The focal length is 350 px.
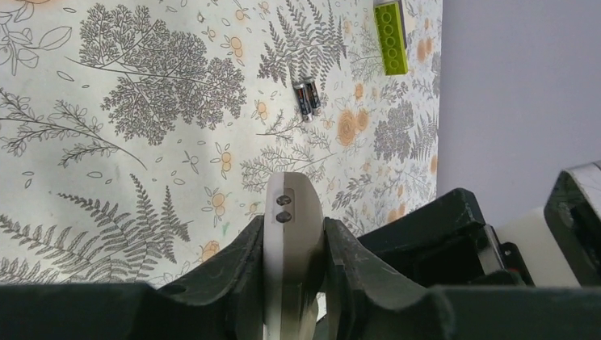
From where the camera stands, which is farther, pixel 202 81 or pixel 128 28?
pixel 202 81

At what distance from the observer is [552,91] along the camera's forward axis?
62.3cm

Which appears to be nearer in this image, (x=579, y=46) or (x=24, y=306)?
(x=24, y=306)

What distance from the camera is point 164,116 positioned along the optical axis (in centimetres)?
25.1

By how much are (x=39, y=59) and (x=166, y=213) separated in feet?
0.40

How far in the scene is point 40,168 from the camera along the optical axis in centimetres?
19.5

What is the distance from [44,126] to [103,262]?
91 mm

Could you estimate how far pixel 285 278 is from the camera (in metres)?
0.11

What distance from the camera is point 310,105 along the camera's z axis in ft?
1.22

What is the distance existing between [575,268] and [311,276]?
115 millimetres

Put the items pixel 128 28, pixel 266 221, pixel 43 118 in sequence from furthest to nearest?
pixel 128 28
pixel 43 118
pixel 266 221

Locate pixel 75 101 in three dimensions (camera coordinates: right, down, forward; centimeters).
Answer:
(-13.2, -4.0, 20.6)

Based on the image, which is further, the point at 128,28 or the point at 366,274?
the point at 128,28

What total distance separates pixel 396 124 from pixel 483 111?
260mm

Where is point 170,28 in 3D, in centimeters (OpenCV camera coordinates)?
(-9.2, -10.0, 24.9)

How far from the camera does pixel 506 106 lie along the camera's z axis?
0.67 meters

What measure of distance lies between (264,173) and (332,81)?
150mm

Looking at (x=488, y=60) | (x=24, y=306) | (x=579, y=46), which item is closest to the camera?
(x=24, y=306)

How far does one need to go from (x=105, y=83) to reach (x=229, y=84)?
9.9 centimetres

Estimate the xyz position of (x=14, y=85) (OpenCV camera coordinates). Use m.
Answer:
(-0.150, -0.044, 0.184)

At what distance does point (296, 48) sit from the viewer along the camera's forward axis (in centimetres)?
35.5

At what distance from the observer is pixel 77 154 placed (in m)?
0.21

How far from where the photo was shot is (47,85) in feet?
0.64
